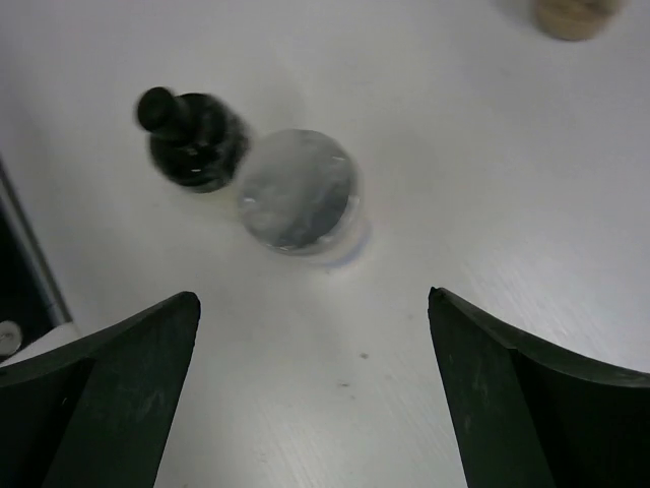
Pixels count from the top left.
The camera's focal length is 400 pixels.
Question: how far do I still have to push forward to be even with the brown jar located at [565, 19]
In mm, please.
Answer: Roughly 239 mm.

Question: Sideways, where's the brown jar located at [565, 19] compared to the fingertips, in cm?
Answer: Right 18 cm.

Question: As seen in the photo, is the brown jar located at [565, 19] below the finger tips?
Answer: No.

